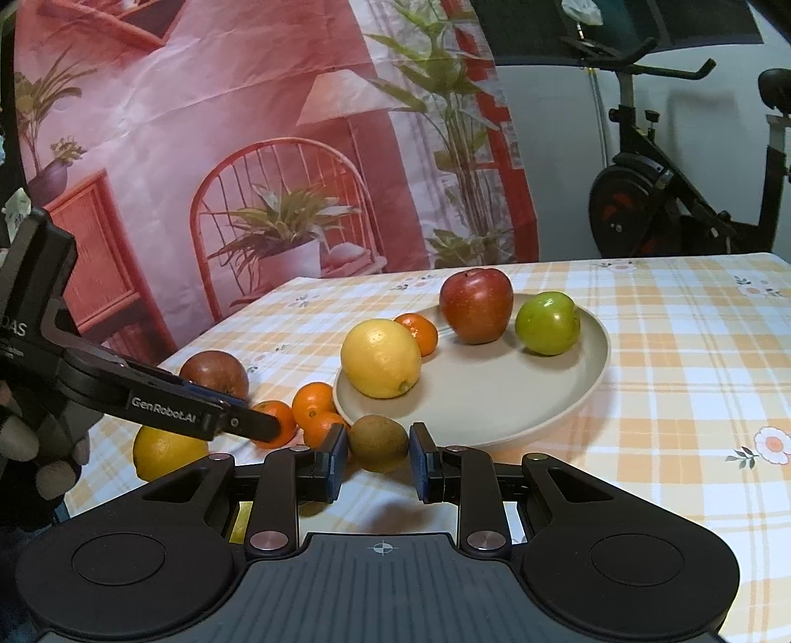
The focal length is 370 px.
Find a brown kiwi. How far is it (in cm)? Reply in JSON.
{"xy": [378, 443], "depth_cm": 13.3}
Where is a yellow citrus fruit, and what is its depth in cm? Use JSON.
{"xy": [168, 453], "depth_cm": 22.0}
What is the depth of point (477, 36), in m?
0.739
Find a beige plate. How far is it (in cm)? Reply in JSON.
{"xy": [559, 396], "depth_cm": 20.9}
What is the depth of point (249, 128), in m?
0.648
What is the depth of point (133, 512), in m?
0.056
